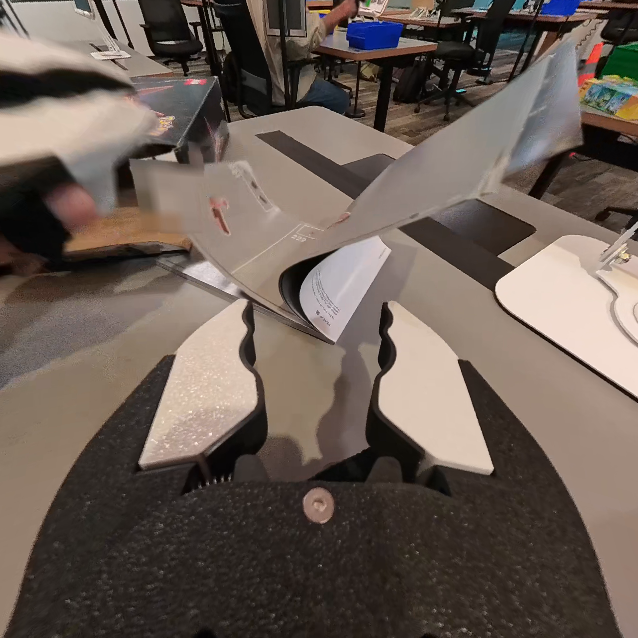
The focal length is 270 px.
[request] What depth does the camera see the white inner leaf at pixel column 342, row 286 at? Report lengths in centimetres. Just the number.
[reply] 21.8
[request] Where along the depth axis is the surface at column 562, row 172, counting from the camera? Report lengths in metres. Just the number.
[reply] 2.247
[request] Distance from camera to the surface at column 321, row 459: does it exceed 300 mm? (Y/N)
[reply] N
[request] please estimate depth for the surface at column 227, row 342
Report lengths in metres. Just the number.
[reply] 0.096
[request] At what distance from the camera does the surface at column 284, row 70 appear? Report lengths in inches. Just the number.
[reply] 57.6
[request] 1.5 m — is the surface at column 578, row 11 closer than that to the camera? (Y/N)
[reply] N
